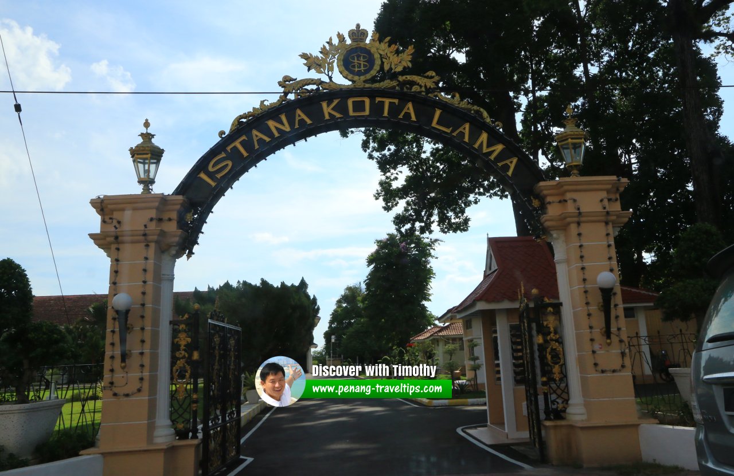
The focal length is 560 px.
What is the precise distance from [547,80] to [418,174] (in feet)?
16.6

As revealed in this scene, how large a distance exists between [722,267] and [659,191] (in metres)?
14.0

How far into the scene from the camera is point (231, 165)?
8.41 meters

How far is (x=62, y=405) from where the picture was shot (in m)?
7.23

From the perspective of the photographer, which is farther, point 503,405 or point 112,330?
point 503,405

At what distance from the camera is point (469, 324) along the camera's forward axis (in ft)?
75.6

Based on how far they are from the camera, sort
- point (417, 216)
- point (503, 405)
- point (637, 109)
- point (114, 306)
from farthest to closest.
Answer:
point (417, 216), point (637, 109), point (503, 405), point (114, 306)

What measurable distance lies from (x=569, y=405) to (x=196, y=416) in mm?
5141

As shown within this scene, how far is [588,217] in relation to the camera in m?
8.07

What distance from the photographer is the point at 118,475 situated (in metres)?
7.01

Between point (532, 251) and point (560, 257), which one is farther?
point (532, 251)

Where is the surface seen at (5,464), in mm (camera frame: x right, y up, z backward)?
(-4036, -2535, -6273)

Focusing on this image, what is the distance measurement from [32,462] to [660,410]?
8.66 m

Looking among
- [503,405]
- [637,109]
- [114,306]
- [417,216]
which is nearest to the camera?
[114,306]

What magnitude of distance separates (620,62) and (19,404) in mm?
17491

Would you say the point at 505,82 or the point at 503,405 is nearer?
the point at 503,405

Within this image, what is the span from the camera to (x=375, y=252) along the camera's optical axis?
3441 centimetres

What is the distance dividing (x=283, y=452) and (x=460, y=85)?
12.2m

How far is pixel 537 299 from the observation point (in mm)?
8031

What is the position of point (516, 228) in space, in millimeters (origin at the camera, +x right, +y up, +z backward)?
(4536, 295, -17000)

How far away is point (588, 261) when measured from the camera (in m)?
7.99

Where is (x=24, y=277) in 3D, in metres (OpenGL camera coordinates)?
(-4.56, -0.53, -7.48)

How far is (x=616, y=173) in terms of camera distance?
16.5 metres
